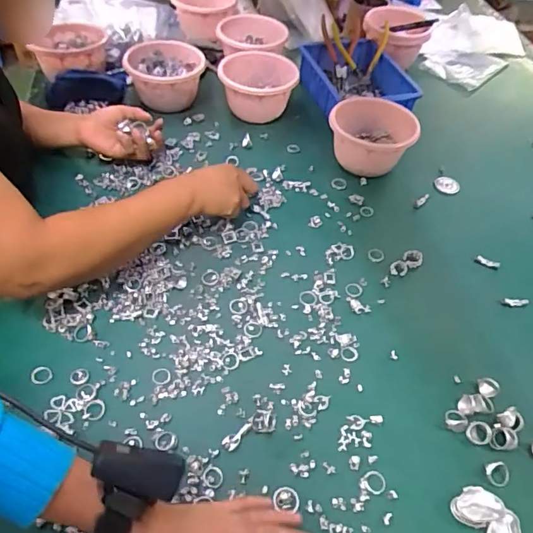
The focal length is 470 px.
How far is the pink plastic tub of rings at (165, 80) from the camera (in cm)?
92.8
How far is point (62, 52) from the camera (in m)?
0.895
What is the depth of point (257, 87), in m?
0.887
